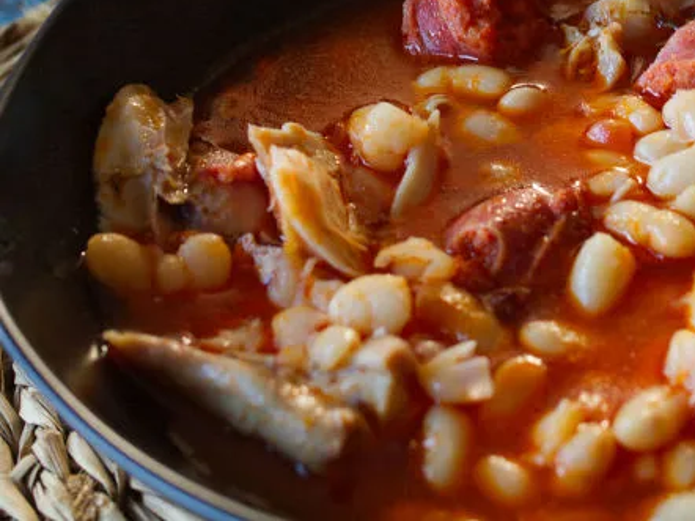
how far between the chorizo slice @ (477,10) and the chicken piece @ (250,397)
In centimetres, please. Just the number. 13.2
Which lies at the greater depth: the chorizo slice @ (477,10) or the point at (268,364)? chorizo slice @ (477,10)
the depth at the chicken piece @ (250,397), in centimetres? Just the number. 45.8
Find the distance between the point at (651,354) and the camera. In centimetres, please. Just the number. 47.5
distance from camera to the point at (392,306), in centimetres? Just the number. 47.1
